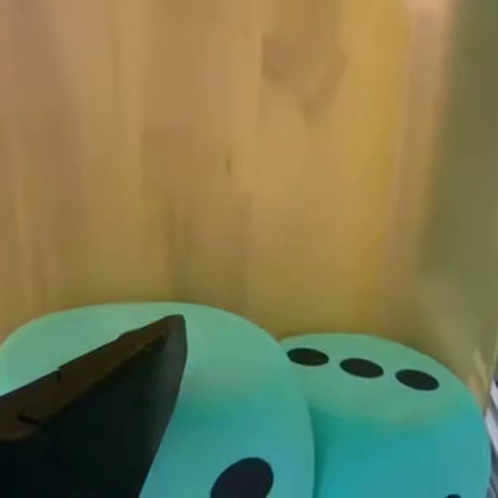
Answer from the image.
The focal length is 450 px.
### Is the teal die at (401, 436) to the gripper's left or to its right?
Right

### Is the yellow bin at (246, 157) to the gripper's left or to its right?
Left

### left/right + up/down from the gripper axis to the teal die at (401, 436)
2.0 cm right, then 5.0 cm down

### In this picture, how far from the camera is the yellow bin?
About 17.9 cm

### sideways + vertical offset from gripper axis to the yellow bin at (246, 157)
3.5 cm left, then 3.0 cm up

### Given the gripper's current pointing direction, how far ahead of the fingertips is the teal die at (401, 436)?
About 2.0 cm

